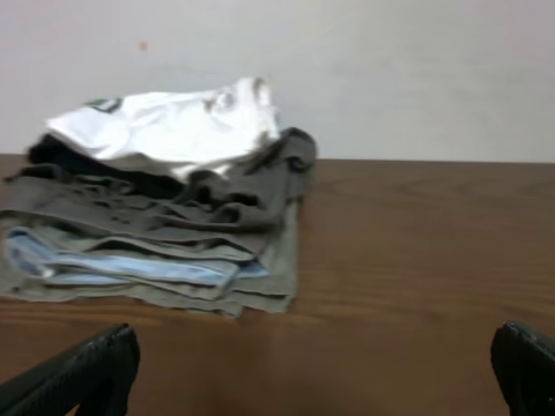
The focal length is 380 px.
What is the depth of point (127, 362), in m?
0.090
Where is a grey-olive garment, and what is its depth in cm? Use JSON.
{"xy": [264, 294], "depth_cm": 32.3}
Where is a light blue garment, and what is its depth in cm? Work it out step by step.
Pixel: (66, 267)
Opposite edges: (2, 250), (228, 283)
Size in pixels = √((228 - 2)² + (283 - 250)²) = 228 px
Physical size ≈ 18.4 cm
Depth = focal length × physical size / size in pixels = 380 × 18.4 / 228 = 30.7 cm
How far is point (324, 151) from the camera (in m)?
0.622
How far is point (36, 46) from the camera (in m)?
0.510
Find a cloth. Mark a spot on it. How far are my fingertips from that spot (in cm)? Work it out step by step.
Where the fingertips would meet: at (313, 341), depth ≈ 9.5 cm
Cloth: at (158, 133), depth ≈ 35.9 cm
Ahead = object depth - fingertip depth = 35.9 - 9.5 = 26.4 cm
Right of the fingertips ≈ -15.1 cm
Down from the fingertips ≈ -10.6 cm
Total distance = √(ahead² + right² + down²) = √(26.4² + (-15.1)² + (-10.6)²) = 32.2 cm
